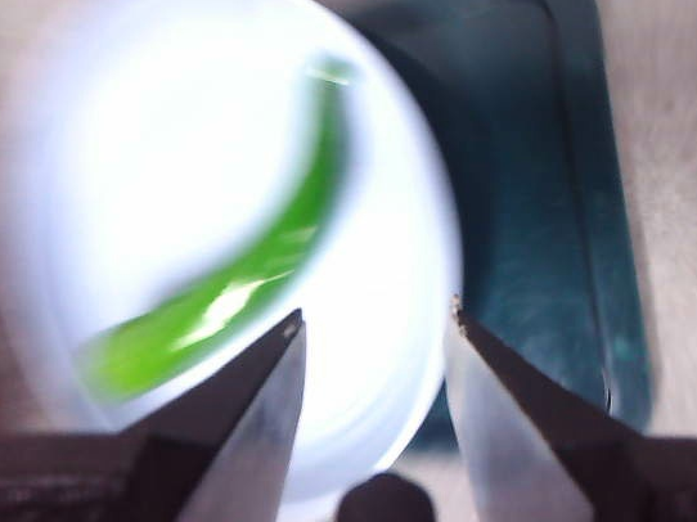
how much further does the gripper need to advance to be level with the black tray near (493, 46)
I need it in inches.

The black tray near (493, 46): 3.4 inches.

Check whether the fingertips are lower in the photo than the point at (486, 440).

No.

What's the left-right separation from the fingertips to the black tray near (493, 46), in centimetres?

Roughly 3.6 centimetres right for the black tray near (493, 46).

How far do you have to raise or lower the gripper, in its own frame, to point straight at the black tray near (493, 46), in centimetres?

The gripper's vertical error to the black tray near (493, 46), expressed in its own frame, is 5.4 centimetres up.

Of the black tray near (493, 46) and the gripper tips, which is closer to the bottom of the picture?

The gripper tips are nearer the bottom of the picture than the black tray near (493, 46).

